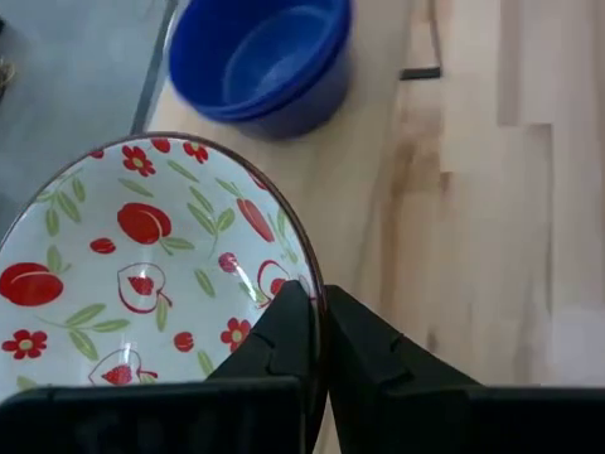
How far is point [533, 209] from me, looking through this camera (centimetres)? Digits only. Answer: 35
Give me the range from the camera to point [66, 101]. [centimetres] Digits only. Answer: 197
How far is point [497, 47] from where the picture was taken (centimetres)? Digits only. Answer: 40
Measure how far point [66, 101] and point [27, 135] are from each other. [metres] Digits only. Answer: 0.29
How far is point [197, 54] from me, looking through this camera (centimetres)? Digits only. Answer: 28
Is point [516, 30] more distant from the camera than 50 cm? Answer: No
